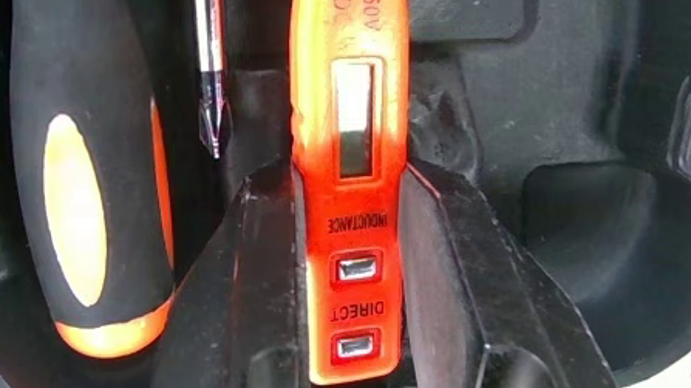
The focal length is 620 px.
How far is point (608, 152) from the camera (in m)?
0.121
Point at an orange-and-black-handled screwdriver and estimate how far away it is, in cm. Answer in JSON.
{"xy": [84, 173], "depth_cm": 9.3}
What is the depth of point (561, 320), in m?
0.064
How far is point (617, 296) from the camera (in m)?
0.120
